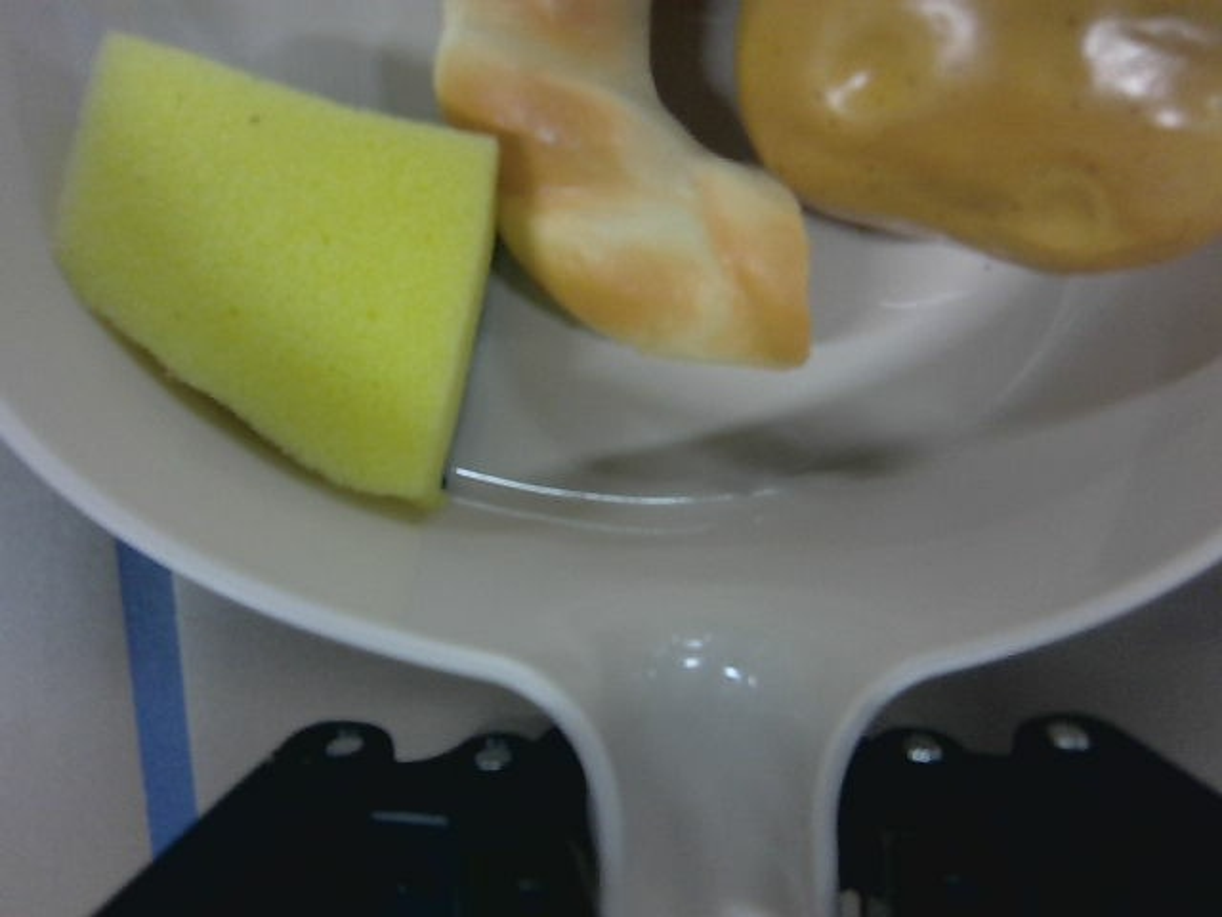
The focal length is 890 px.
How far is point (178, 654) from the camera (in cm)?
17.4
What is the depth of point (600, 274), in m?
0.141
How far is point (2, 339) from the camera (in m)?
0.122
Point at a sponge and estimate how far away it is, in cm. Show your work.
Position in the image: (281, 239)
Edge pixels: (59, 210), (476, 328)
Size in the image = sqrt((476 - 59)^2 + (328 - 210)^2) = 433 px
True size ≈ 6.6 cm
Depth = focal length * true size / size in the image = 890 * 6.6 / 433 = 13.6 cm
